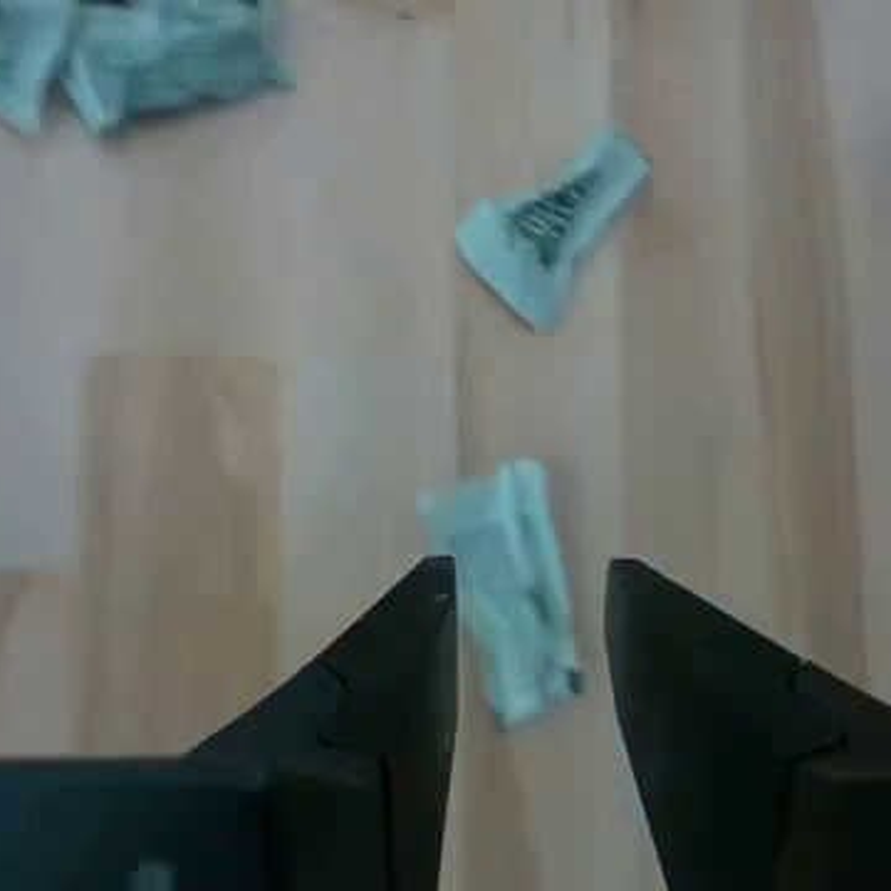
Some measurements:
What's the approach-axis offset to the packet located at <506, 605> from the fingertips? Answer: 77 millimetres
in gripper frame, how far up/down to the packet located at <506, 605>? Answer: down by 48 millimetres
